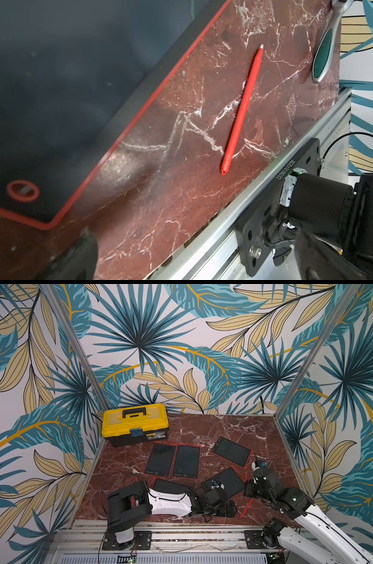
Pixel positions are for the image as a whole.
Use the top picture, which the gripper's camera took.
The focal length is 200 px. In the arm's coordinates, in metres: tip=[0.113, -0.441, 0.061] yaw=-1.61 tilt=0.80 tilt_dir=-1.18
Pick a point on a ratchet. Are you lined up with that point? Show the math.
Ratchet: pixel (330, 37)
Where the gripper would land if lowered vertically: (147, 199)
Gap right in the picture ≈ 0.274 m
Gap up in the picture ≈ 0.131 m
Picture right, in the arm's axes = (cos(yaw), sin(yaw)) = (cos(-1.61), sin(-1.61)) = (-0.039, -0.999)
Picture up, in the arm's axes = (-sin(yaw), cos(yaw)) = (0.999, -0.039)
Move = gap right × picture right + gap up × picture up = 0.274 × (-0.039, -0.999) + 0.131 × (0.999, -0.039) = (0.120, -0.279) m
Goal = tip + move = (0.113, -0.441) + (0.120, -0.279) = (0.233, -0.720) m
Length of the move = √(0.120² + (-0.279)²) = 0.304 m
Lined up (within 0.02 m)? 0.304 ≥ 0.02, so no
